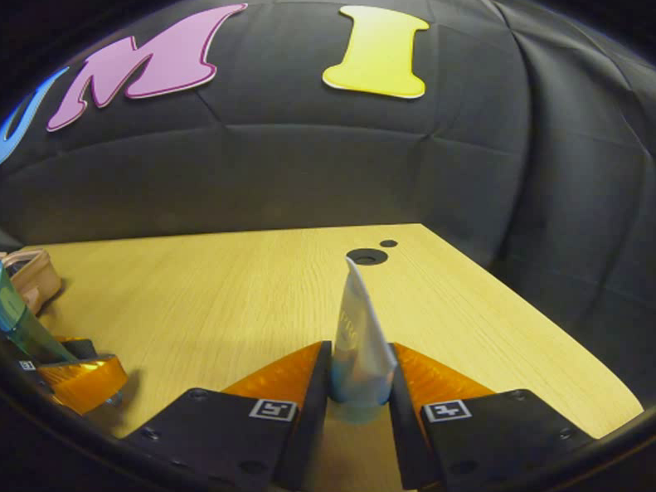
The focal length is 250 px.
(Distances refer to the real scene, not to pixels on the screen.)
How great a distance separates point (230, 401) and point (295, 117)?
42.8 centimetres

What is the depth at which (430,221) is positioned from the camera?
1.738 feet

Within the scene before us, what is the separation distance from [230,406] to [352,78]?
0.468m

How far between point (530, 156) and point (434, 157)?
310mm

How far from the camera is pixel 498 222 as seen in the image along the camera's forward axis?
55.6 centimetres

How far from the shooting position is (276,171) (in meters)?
0.424

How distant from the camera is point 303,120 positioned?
36.9 centimetres

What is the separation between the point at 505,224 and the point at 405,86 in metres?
0.495

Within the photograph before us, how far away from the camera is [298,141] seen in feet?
1.288

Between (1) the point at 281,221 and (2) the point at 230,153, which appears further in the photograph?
(1) the point at 281,221

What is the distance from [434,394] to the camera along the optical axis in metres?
0.076

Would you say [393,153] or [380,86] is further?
[393,153]

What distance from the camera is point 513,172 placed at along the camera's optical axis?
0.465m

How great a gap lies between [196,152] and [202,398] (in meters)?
0.442

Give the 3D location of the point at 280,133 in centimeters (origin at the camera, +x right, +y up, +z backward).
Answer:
(-8.5, 21.7, -37.8)

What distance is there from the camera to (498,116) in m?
0.373

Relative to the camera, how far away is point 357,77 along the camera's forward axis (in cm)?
32.1

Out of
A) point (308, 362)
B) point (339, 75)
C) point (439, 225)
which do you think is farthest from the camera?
point (439, 225)

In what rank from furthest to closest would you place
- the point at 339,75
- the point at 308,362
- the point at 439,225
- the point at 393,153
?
the point at 439,225
the point at 393,153
the point at 339,75
the point at 308,362

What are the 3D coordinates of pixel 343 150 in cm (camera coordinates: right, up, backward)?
(2.4, 19.2, -41.4)

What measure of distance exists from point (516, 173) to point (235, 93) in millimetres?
650

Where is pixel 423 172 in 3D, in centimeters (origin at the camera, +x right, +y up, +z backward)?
(18.6, 17.1, -45.6)
